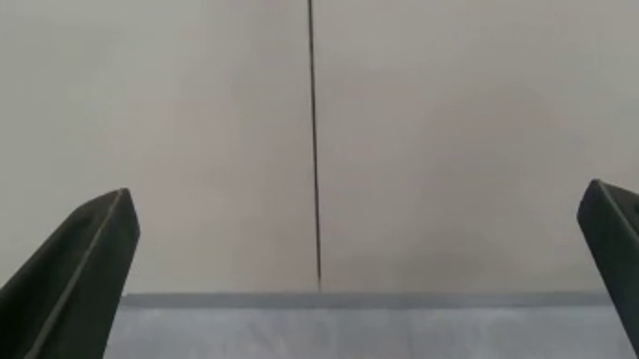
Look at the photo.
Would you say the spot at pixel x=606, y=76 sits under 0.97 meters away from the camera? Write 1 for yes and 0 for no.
1
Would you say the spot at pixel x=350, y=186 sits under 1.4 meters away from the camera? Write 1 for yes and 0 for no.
1
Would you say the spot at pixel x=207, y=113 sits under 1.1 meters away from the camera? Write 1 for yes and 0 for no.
1
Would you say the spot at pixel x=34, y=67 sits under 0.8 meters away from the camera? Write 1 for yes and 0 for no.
1
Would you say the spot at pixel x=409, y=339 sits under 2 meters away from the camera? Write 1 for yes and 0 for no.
1
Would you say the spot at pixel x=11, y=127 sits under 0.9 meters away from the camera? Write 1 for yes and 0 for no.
1
